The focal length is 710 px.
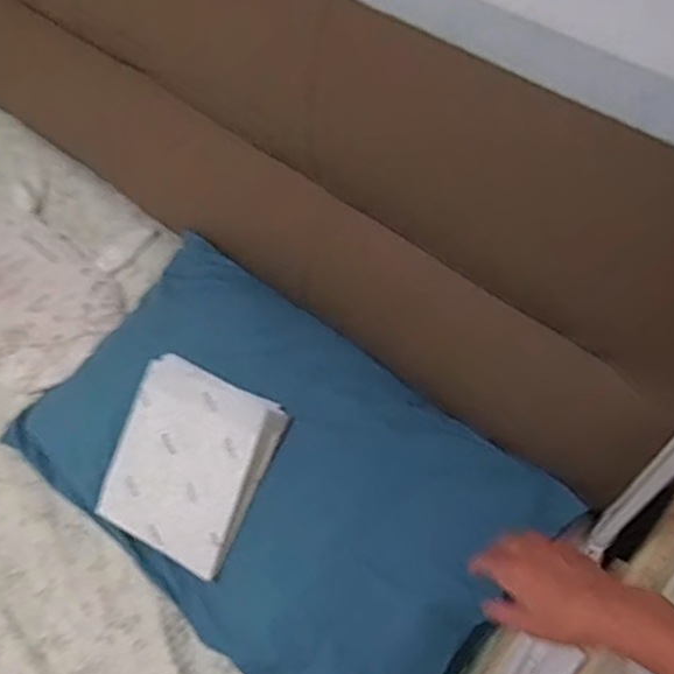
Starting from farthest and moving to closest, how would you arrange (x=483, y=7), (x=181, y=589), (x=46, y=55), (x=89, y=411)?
(x=46, y=55), (x=89, y=411), (x=181, y=589), (x=483, y=7)

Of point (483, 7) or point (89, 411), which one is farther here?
point (89, 411)

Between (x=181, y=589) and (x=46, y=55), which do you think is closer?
(x=181, y=589)

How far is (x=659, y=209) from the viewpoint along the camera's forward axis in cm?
60.4

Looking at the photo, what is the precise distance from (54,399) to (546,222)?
0.68 meters

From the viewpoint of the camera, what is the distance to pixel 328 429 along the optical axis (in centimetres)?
83.7

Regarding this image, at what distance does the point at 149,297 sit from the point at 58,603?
1.404 feet

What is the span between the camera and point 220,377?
90.1 centimetres

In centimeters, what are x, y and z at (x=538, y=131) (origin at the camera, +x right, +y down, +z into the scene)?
(16.9, -17.1, 62.7)

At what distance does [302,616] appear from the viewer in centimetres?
77.8

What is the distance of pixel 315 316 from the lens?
97.3 centimetres

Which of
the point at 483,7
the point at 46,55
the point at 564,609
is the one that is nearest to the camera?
the point at 564,609

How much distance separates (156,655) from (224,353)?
1.240 feet

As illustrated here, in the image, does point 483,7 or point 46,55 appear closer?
point 483,7

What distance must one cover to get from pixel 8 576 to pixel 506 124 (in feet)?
2.56

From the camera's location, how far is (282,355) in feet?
2.98

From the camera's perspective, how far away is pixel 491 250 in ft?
2.46

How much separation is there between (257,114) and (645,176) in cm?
43.3

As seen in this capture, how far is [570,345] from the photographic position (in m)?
0.76

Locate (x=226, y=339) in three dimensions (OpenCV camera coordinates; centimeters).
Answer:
(-14.9, 0.9, 93.7)

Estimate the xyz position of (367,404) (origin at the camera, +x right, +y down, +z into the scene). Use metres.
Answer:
(0.035, 0.086, 0.862)

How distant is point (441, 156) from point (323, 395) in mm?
314

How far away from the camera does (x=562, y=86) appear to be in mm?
588
